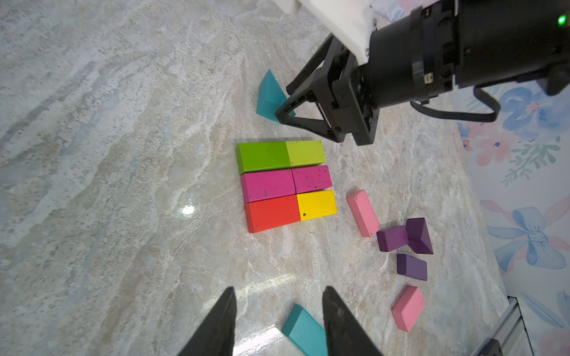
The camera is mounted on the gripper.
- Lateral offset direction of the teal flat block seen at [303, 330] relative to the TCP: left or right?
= right
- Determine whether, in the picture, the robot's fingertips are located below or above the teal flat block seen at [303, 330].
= Above.
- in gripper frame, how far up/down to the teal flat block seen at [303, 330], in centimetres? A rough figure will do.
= down: 13
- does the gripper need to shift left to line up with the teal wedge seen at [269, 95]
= Yes.
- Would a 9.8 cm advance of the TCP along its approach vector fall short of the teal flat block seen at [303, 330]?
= No.
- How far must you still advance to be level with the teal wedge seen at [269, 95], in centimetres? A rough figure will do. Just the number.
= 19
